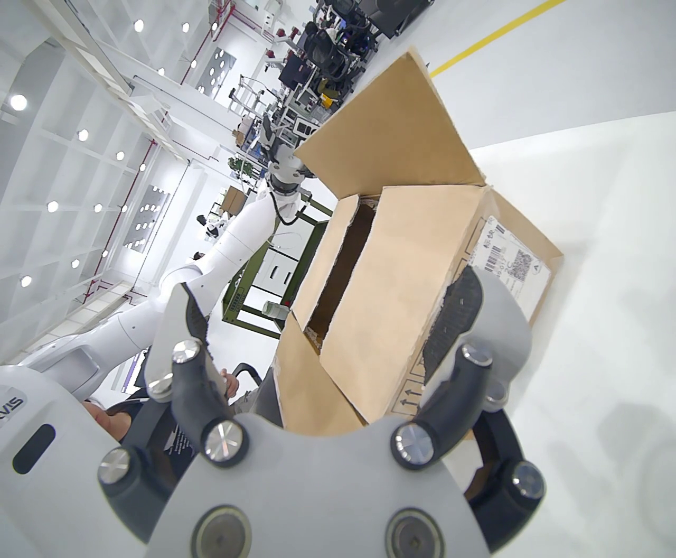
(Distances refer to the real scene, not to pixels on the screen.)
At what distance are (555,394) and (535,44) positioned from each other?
5.973ft

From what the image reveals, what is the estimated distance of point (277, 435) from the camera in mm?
59

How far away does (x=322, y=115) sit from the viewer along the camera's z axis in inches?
168.10

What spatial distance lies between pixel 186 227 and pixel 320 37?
4902mm

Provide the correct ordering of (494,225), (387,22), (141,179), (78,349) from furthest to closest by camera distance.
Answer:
1. (141,179)
2. (387,22)
3. (78,349)
4. (494,225)

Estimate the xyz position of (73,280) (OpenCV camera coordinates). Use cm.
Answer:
(-573.1, 26.3, 533.7)

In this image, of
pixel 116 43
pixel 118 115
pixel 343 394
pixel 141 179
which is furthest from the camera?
pixel 141 179

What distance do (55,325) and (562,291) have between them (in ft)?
25.720

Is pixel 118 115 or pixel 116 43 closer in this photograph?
pixel 116 43

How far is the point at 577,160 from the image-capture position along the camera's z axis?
28.1 centimetres

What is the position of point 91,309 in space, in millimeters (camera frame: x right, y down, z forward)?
(-5369, 924, 5444)

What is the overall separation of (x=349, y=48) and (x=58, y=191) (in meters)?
5.555

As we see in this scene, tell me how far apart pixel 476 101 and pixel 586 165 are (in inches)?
62.00

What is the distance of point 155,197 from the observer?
6.072 m

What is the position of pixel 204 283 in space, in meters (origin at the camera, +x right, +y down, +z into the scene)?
(-0.254, 0.029, 0.511)

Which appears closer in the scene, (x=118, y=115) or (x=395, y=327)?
(x=395, y=327)

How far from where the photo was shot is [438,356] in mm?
84

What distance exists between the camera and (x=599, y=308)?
0.734ft

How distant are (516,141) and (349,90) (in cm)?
466.6

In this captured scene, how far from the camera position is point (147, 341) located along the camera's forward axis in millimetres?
518

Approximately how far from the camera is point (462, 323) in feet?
0.269

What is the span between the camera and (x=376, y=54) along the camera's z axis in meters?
3.781

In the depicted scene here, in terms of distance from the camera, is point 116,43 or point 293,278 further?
point 116,43
